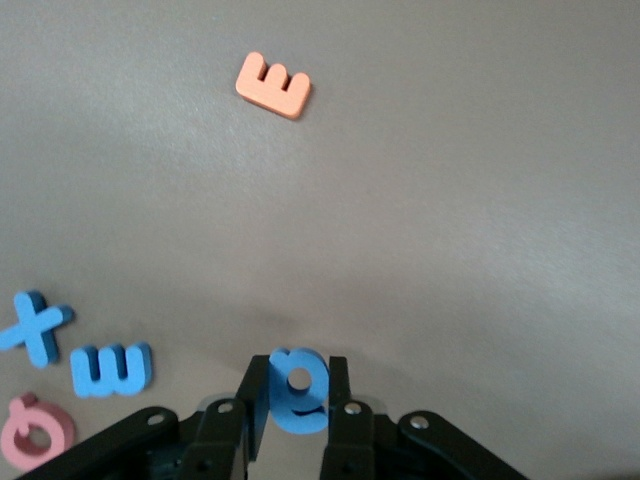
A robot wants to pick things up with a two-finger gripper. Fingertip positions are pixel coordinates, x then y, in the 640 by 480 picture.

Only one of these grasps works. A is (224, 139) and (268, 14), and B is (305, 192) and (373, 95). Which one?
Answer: A

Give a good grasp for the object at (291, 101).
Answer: [[256, 131], [292, 46]]

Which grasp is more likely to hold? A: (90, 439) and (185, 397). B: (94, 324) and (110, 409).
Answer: B

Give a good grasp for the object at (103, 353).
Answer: [[109, 321], [118, 409]]

